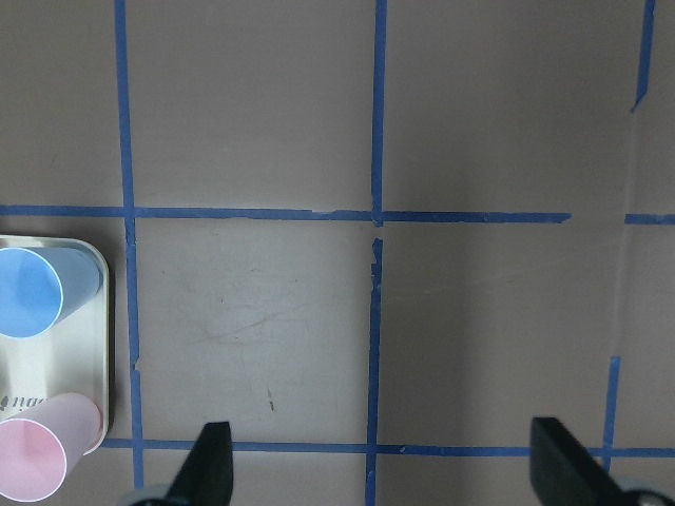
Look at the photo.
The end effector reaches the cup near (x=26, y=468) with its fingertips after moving 302 millimetres to the left, 170 millimetres down and 266 millimetres forward.
